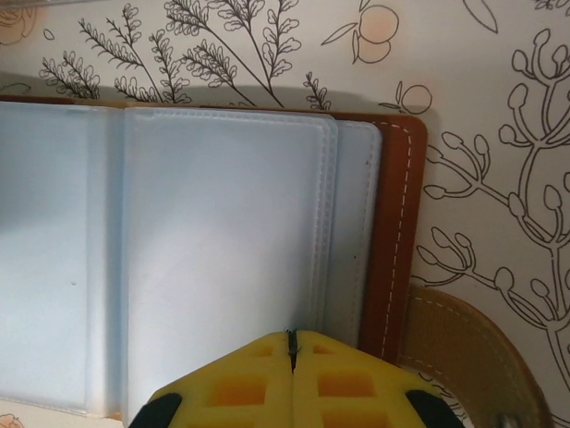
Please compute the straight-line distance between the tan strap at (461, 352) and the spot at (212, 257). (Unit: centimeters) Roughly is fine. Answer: Around 7 centimeters, point to point.
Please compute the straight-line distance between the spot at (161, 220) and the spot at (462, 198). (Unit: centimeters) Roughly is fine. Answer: Around 8 centimeters, point to point.
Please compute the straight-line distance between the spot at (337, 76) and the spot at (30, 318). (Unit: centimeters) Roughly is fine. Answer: Around 12 centimeters, point to point.
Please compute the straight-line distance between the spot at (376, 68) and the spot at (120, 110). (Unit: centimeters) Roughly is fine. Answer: Around 7 centimeters, point to point.
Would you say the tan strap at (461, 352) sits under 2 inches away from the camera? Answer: No.
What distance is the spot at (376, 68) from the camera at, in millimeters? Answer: It's 87 millimeters away.
